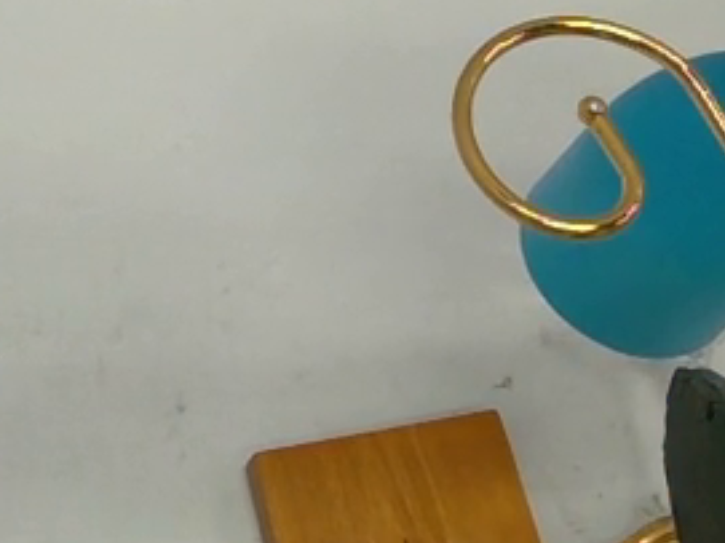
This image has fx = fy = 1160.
the spot at pixel (113,84) distance from viewpoint: 58 centimetres
the spot at pixel (327,161) distance from viewpoint: 60 centimetres
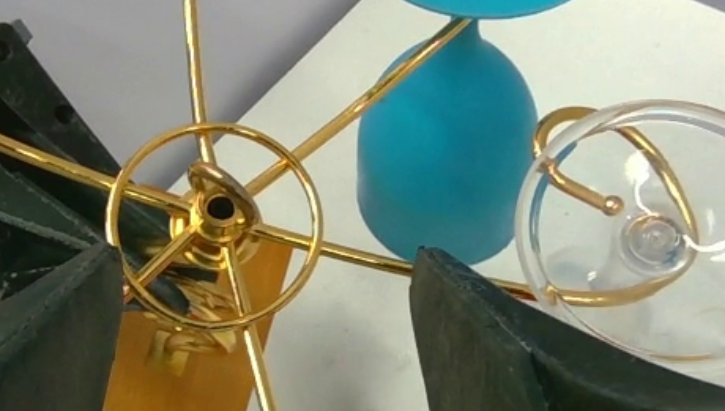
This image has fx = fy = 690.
the spot at pixel (152,122) distance from viewpoint: 74 centimetres
the spot at pixel (412,347) distance from viewpoint: 59 centimetres
